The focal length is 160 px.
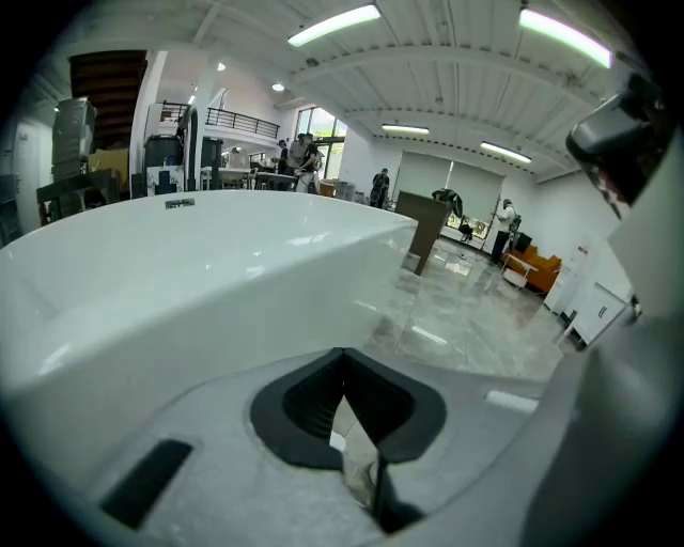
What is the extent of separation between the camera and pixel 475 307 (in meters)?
1.21

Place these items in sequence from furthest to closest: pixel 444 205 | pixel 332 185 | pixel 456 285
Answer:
pixel 332 185, pixel 456 285, pixel 444 205

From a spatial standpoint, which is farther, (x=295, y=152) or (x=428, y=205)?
(x=295, y=152)

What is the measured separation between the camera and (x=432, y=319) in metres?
0.97

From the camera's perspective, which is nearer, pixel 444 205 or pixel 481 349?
pixel 481 349

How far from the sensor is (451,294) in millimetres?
1349

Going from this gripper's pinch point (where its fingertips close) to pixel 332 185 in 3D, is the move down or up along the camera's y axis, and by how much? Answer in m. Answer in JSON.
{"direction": "up", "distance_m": 2.224}

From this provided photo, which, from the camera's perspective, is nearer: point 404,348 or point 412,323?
point 404,348

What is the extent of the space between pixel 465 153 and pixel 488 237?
284.5 cm

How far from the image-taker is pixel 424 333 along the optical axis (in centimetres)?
84.2

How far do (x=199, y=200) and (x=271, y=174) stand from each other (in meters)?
2.68

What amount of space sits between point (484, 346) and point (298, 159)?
4.22 metres

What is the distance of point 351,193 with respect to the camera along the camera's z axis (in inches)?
216.21

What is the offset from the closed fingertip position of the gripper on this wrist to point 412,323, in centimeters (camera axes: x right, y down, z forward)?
(41.3, 28.1, 80.1)

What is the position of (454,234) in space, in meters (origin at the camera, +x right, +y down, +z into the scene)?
(3.749, -1.138, 4.718)

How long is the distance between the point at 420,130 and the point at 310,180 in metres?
2.92

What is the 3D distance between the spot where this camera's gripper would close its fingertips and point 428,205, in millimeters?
1580

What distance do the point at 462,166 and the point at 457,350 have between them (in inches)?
234.78

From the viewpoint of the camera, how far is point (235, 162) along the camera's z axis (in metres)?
2.50

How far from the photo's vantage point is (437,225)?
1.34 metres

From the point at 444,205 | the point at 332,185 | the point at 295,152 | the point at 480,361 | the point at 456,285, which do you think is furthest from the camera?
the point at 332,185

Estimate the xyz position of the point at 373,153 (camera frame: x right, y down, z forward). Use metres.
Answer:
(1.091, -4.098, 4.969)

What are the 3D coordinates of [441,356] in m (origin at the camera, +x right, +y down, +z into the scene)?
(0.516, 0.460, 0.702)

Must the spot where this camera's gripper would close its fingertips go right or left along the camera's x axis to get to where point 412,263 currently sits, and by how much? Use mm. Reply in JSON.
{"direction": "right", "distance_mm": 730}

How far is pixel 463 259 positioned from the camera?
2.78 m

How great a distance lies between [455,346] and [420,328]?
0.24 m

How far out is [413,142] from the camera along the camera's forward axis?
14.212 feet
